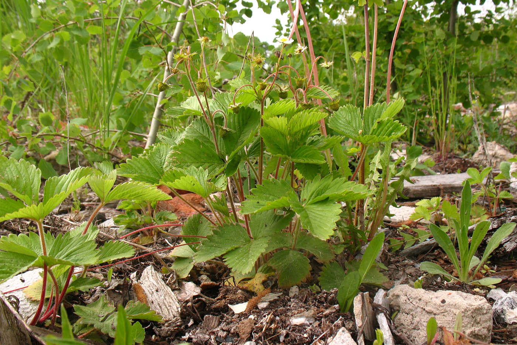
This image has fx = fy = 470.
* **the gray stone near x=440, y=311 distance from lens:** 14.3 inches
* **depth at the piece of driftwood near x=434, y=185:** 26.9 inches
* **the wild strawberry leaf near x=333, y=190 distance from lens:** 14.9 inches
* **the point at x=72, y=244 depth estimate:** 13.8 inches
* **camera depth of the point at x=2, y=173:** 14.3 inches
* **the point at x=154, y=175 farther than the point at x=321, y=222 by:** 3.2 inches
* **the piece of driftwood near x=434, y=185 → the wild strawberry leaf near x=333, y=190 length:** 14.3 inches
